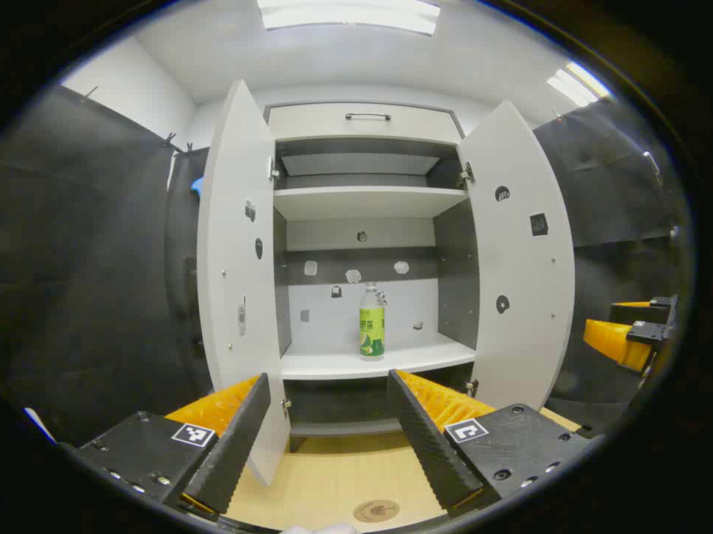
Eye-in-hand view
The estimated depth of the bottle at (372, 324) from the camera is 20.7 in.
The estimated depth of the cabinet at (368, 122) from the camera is 18.5 in.
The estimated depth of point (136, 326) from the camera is 22.8 in.
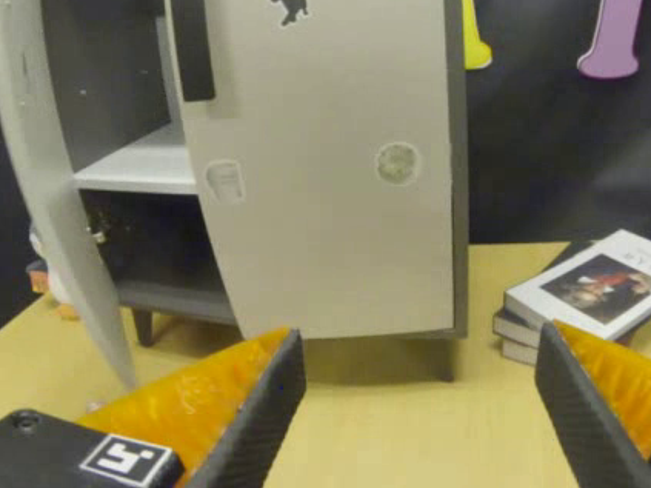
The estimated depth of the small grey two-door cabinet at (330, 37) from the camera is 15.4 in.
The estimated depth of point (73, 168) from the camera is 23.7 in.
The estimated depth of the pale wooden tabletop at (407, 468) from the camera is 21.2 in.
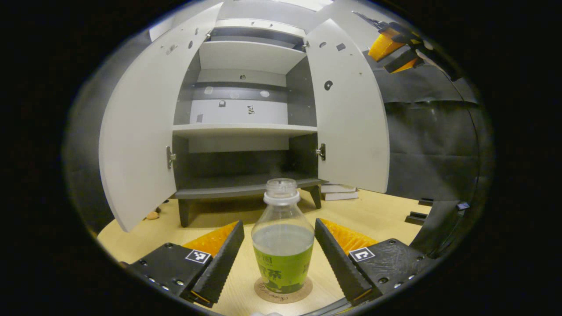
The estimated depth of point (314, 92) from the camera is 17.6 in.
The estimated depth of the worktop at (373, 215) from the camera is 14.7 in.
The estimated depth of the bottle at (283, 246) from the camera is 4.1 in.
